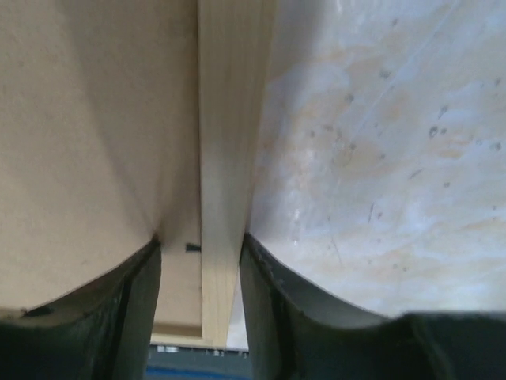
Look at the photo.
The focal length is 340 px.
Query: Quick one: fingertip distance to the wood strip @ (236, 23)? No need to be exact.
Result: around 10 centimeters
